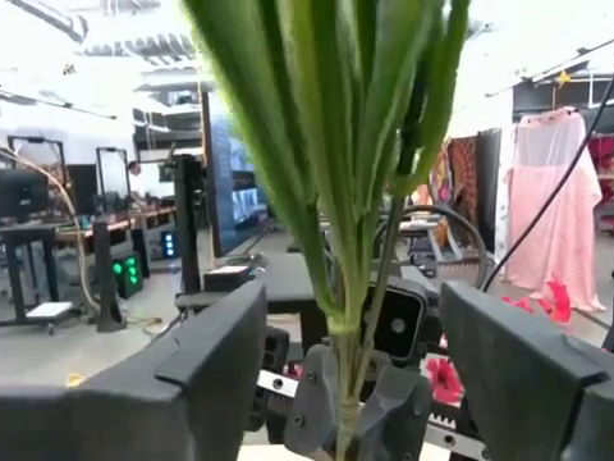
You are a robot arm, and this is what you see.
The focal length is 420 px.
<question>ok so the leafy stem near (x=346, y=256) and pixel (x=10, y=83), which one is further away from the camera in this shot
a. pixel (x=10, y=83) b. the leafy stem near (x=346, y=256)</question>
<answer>a. pixel (x=10, y=83)</answer>
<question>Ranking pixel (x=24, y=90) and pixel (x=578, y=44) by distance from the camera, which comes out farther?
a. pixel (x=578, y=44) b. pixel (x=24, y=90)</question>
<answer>b. pixel (x=24, y=90)</answer>
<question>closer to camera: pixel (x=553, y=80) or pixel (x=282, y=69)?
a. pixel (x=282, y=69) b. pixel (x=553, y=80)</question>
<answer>a. pixel (x=282, y=69)</answer>
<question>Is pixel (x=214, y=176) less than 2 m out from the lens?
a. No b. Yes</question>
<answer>b. Yes</answer>
